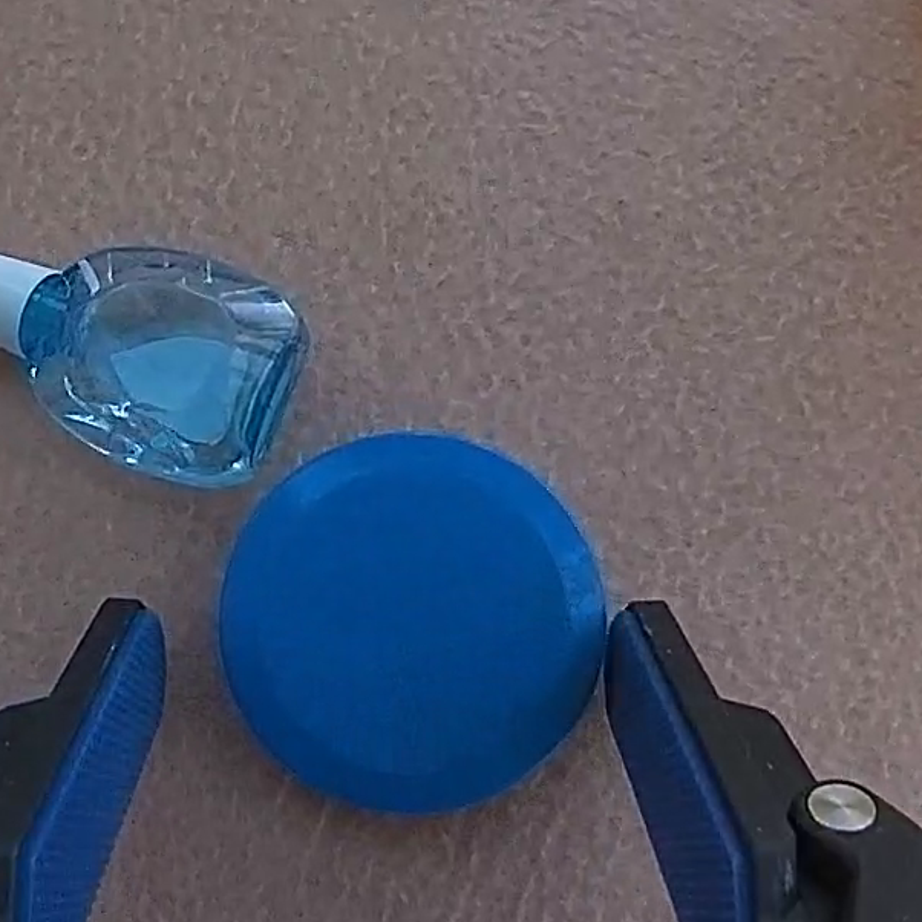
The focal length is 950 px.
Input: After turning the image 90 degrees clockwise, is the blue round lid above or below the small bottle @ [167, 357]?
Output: below
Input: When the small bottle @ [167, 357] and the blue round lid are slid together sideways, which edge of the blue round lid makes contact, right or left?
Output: left
